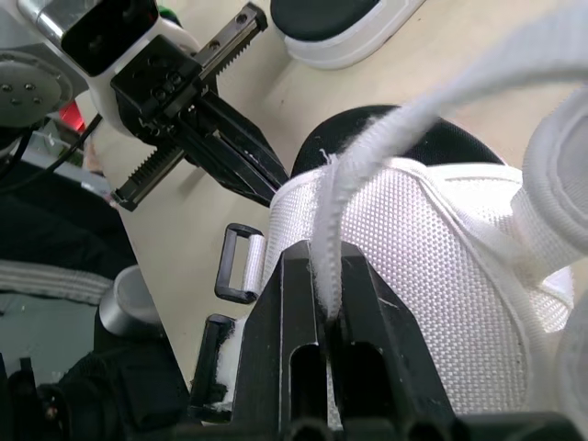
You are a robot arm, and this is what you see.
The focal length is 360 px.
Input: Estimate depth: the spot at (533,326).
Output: That's 0.09 meters.
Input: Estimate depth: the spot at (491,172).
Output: That's 0.11 meters.
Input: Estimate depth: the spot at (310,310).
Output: That's 0.06 meters.
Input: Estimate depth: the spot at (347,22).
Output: That's 0.18 meters.
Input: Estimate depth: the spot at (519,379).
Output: That's 0.08 meters.
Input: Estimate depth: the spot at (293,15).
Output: That's 0.20 meters.
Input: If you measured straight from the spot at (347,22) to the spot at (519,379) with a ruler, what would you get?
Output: ~0.17 meters
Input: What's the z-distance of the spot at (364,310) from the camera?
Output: The camera is 0.06 meters from the spot at (364,310).
